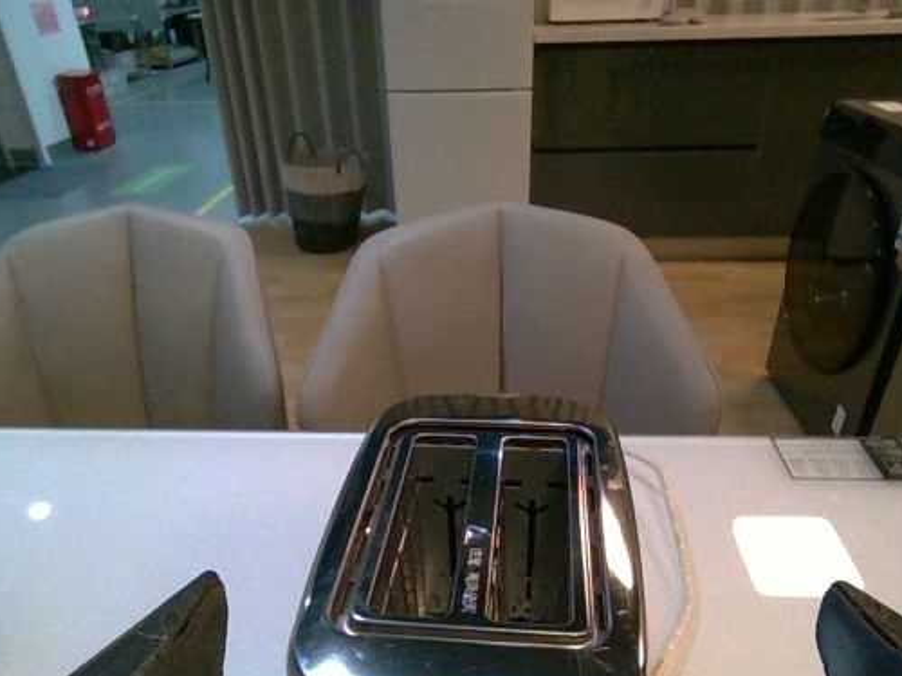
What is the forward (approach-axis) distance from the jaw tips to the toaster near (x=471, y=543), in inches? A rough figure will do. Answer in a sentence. Counting only the direction the gripper points, the toaster near (x=471, y=543) is ahead of the jaw tips by 8in.
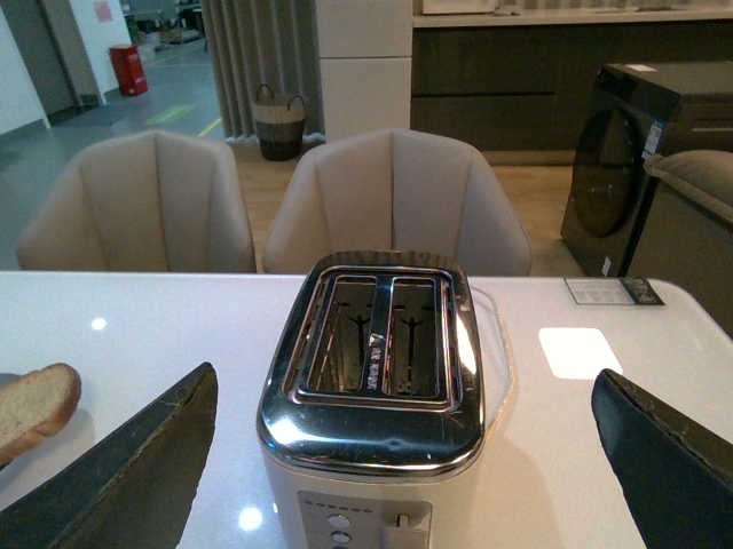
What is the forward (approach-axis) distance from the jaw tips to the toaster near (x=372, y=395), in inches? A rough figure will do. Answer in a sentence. Counting only the direction the gripper points, the toaster near (x=372, y=395) is ahead of the jaw tips by 6in.
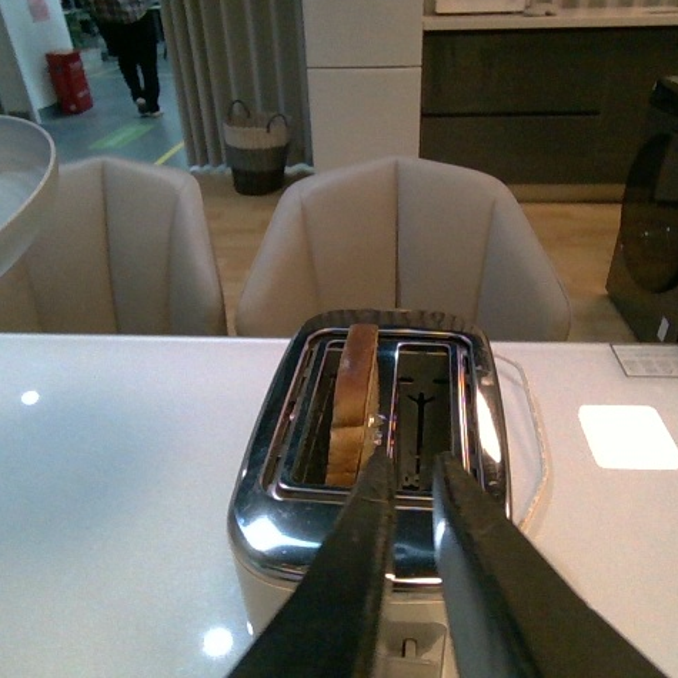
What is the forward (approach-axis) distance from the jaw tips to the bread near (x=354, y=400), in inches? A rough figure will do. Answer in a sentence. Counting only the direction the gripper points, the bread near (x=354, y=400) is ahead of the jaw tips by 7in.
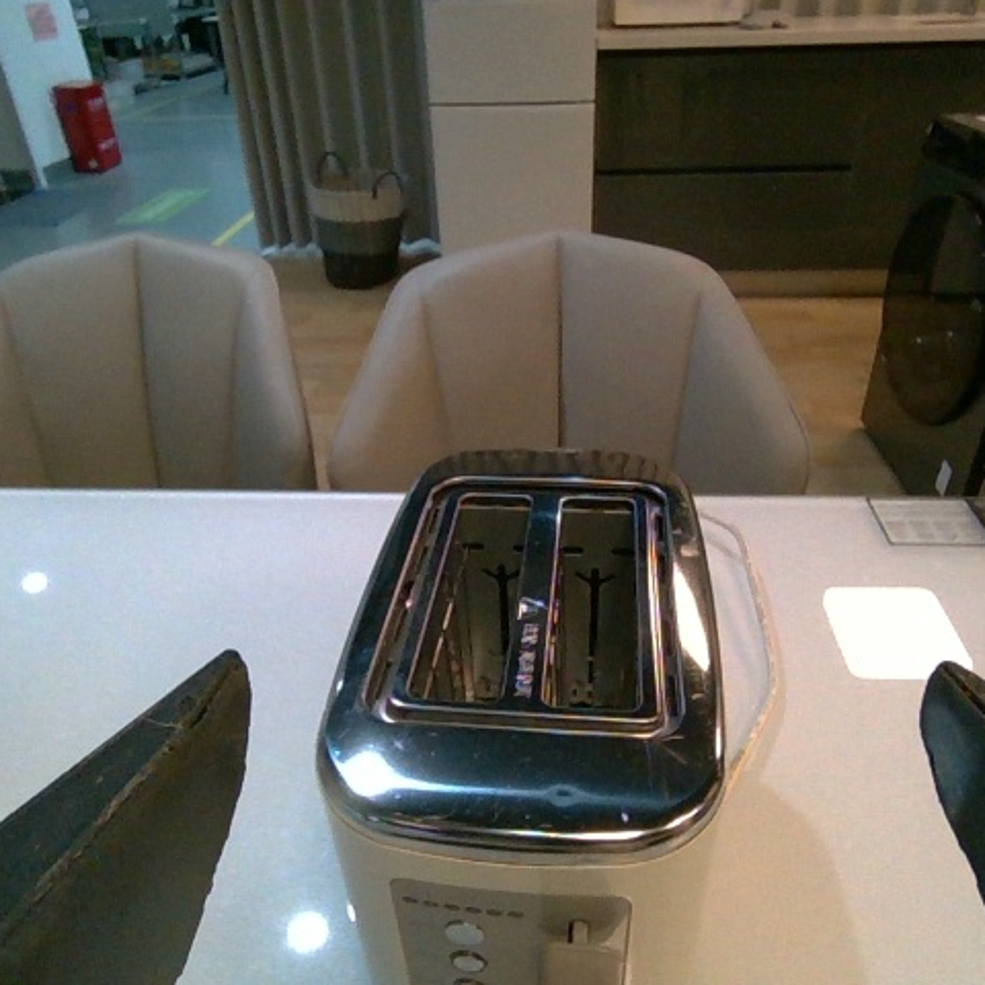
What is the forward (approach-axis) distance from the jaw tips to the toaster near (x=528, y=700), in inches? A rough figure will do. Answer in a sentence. Counting only the direction the gripper points, the toaster near (x=528, y=700) is ahead of the jaw tips by 6in.
